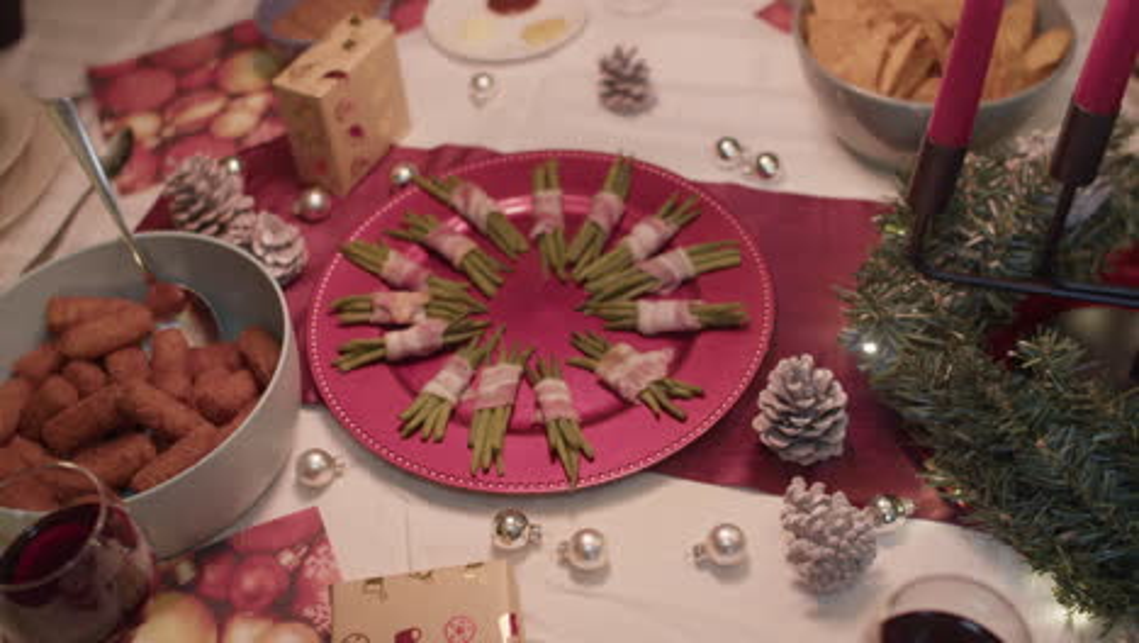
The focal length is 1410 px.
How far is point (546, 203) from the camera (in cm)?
108.9
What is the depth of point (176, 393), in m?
0.943
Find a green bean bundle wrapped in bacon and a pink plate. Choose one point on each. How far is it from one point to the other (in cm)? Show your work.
Green bean bundle wrapped in bacon: pixel (665, 271), depth ≈ 103.2 cm
Pink plate: pixel (548, 332), depth ≈ 101.9 cm
Gap across the image ≈ 9.6 cm
Depth gap = 103.2 − 101.9 = 1.3 cm
Distance = √(gap across the image² + depth gap²) = √(9.6² + 1.3²) = 9.7 cm
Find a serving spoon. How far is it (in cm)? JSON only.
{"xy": [156, 288], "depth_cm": 101.4}
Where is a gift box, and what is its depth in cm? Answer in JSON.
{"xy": [344, 103], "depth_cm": 109.5}
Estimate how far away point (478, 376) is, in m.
0.991
